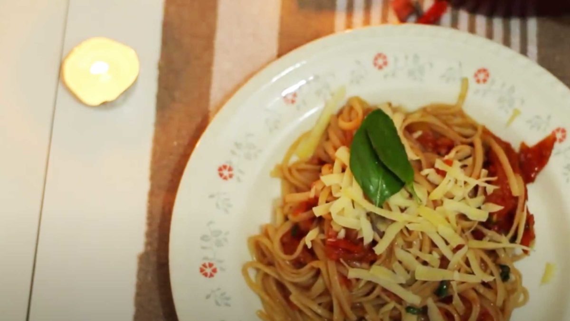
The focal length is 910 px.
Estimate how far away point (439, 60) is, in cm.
45.8
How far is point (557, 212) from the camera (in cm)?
45.1
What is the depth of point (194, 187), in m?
0.440
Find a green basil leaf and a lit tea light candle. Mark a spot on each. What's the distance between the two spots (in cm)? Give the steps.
Green basil leaf: pixel (371, 170), depth ≈ 43.0 cm
Lit tea light candle: pixel (99, 70), depth ≈ 46.6 cm
Gap in the image plane ≈ 14.4 cm
Depth gap = 46.6 − 43.0 = 3.6 cm
Straight-line distance = √(gap in the image plane² + depth gap²) = √(14.4² + 3.6²) = 14.8 cm
